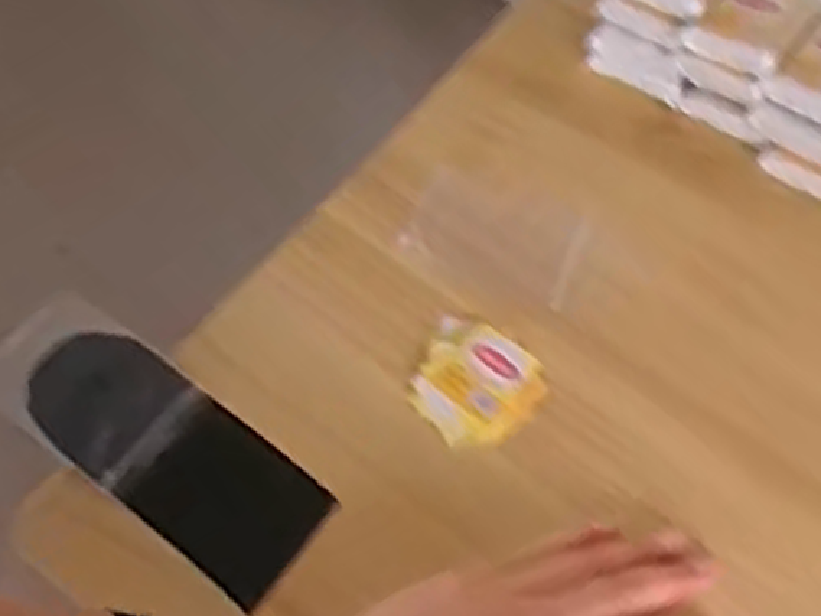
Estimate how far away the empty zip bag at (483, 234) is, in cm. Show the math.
Endpoints: (412, 210), (594, 271)
Physical size ≈ 10.5 cm
Size in pixels = √((594 - 412)² + (271 - 210)²) = 192 px
Focal length ≈ 1140 px
Depth = focal length · physical size / size in pixels = 1140 · 10.5 / 192 = 62.3 cm
